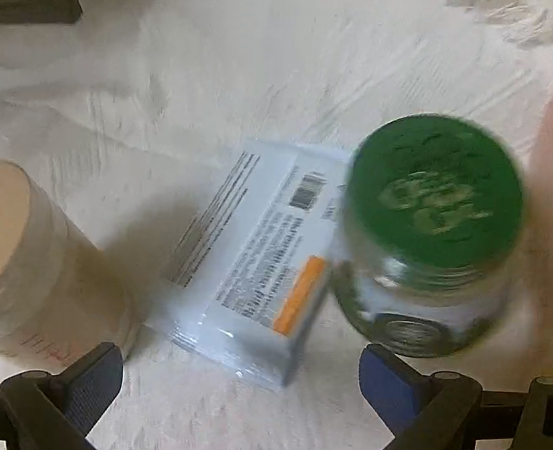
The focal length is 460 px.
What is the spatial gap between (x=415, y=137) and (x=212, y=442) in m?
0.16

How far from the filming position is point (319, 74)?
0.26m

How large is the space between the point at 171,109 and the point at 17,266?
0.18 meters

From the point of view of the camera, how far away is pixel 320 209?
0.715 ft

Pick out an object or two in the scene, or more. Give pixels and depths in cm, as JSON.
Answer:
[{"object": "white packet", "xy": [253, 256], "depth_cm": 21.5}]

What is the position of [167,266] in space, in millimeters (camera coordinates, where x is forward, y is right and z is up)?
(231, -55, -21)

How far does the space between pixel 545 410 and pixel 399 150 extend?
10.7cm

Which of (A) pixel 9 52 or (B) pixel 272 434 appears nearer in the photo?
(B) pixel 272 434

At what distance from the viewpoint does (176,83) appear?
29.3cm

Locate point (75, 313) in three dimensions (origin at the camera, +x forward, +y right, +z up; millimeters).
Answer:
(181, -84, -37)

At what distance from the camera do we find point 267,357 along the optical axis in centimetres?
18.6

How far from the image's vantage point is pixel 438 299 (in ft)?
0.48

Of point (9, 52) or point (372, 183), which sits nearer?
point (372, 183)

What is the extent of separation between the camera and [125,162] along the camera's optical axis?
11.65 inches

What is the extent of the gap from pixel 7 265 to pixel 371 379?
4.91 inches

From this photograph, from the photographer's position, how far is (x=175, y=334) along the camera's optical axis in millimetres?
209

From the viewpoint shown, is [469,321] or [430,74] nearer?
[469,321]

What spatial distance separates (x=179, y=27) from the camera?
0.29 meters
